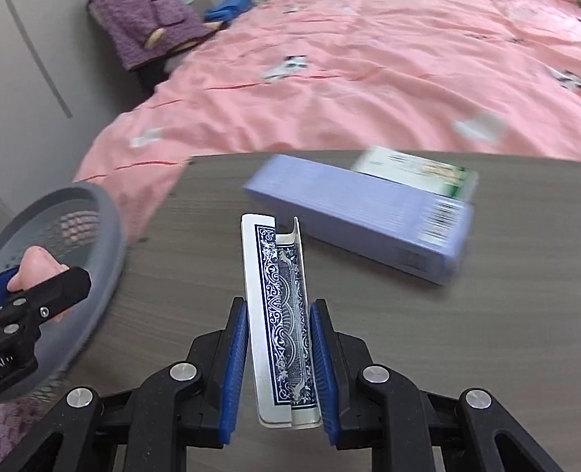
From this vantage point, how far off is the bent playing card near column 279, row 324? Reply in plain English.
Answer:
The distance from the camera to the bent playing card near column 279, row 324 is 11.3 centimetres.
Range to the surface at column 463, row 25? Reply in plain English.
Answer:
In camera coordinates, the surface at column 463, row 25 has a depth of 65.0 centimetres.
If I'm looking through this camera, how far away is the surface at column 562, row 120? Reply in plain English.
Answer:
The camera sees the surface at column 562, row 120 at a depth of 33.7 centimetres.
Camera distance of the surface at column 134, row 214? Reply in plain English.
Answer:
Relative to the camera, the surface at column 134, row 214 sits at a depth of 48.4 centimetres.
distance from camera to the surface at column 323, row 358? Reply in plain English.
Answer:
The camera sees the surface at column 323, row 358 at a depth of 9.0 centimetres.
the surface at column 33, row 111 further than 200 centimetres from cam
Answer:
Nope
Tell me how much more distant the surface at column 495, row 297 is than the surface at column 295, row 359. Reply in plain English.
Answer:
From the viewpoint, the surface at column 495, row 297 is farther than the surface at column 295, row 359 by approximately 6.7 centimetres.
